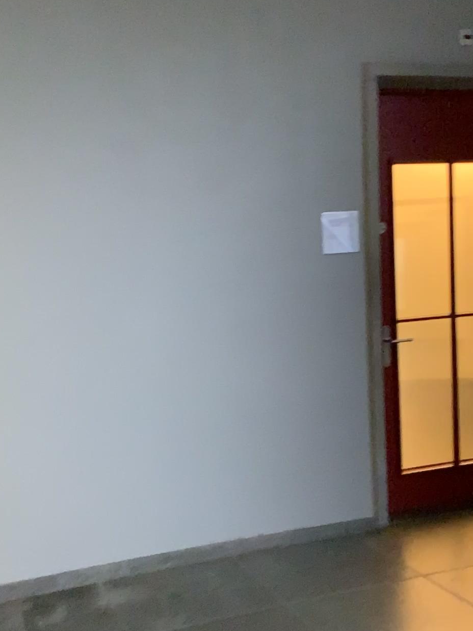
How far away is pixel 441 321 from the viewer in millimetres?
4736

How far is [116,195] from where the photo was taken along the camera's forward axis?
3799 millimetres

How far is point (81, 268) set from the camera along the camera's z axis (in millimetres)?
3755

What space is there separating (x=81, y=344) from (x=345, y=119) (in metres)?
1.79

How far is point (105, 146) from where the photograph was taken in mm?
3769

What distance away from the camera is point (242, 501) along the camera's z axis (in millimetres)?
4128

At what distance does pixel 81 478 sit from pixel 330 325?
1.50 m

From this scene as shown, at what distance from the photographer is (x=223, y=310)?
4.03 metres

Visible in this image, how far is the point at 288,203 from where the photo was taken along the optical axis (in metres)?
4.14

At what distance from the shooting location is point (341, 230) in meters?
4.26

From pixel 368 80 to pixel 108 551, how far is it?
2.73 metres

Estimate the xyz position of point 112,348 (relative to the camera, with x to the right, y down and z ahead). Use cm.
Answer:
(-59, 16, 383)

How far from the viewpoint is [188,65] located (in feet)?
12.8

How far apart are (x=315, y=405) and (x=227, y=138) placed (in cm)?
145

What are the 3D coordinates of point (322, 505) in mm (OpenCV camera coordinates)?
(461, 1013, 4310)

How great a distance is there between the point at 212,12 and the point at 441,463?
9.32 feet

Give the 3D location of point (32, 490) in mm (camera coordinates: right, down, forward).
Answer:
(-949, 812, 3708)

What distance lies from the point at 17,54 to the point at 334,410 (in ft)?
7.71
